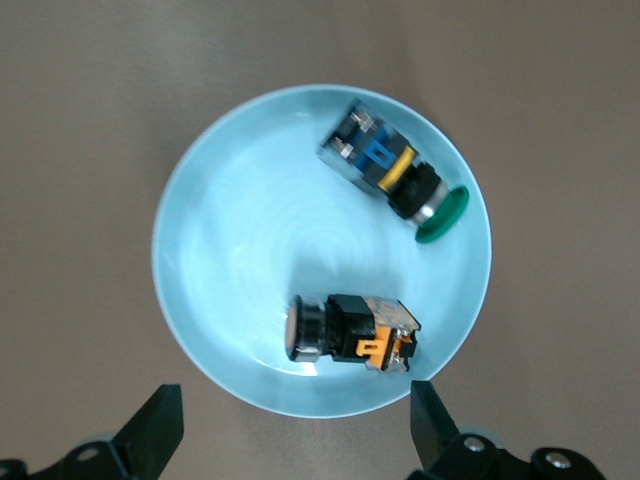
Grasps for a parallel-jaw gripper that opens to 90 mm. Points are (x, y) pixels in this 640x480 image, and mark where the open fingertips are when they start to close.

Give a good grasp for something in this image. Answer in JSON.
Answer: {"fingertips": [[338, 366], [357, 272]]}

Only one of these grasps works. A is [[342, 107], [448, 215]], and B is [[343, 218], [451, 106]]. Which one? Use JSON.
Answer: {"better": "B", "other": "off_balance"}

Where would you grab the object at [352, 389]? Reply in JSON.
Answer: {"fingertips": [[383, 239], [494, 196]]}

